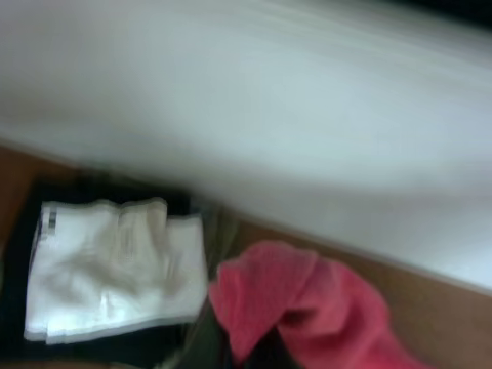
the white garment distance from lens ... 432 millimetres
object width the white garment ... 225 millimetres
